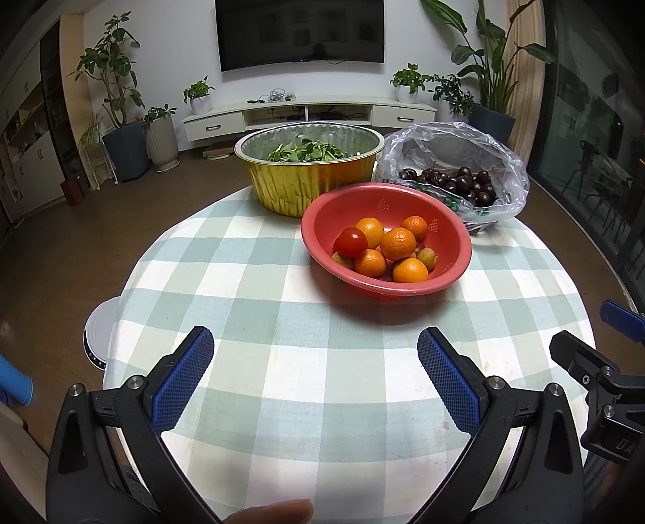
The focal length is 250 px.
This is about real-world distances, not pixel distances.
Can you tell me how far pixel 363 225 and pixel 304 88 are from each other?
2.054 m

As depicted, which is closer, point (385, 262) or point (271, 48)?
point (385, 262)

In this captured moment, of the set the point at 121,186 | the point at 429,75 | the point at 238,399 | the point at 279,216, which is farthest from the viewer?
the point at 121,186

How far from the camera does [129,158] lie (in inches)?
65.12

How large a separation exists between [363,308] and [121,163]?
2.519 m

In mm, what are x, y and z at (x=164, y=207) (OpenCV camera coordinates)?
(-995, -334, 1408)

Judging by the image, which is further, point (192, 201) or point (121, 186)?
point (121, 186)

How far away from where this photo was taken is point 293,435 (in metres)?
0.164

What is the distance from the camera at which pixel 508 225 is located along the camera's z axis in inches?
14.15

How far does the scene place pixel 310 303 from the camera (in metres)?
0.263

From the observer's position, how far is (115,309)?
1.449 ft

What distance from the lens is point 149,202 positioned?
4.858ft

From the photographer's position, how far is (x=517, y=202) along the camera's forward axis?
255 mm

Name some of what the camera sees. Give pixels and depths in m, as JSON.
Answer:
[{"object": "tomato", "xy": [350, 242], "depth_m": 0.252}, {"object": "red bowl", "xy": [452, 226], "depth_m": 0.271}]

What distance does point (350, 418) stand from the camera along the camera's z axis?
0.174m

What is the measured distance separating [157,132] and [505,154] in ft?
7.352

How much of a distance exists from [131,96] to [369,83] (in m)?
2.101

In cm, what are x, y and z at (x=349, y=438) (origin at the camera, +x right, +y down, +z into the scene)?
(2.8, 14.5, 16.0)
